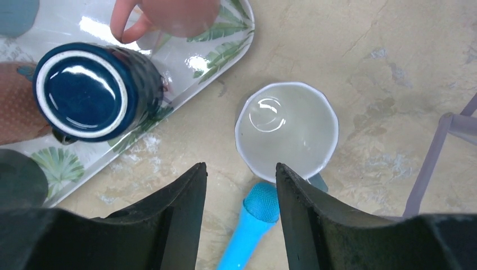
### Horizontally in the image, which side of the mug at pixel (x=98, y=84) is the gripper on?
Right

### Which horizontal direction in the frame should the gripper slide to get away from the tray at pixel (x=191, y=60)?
Right

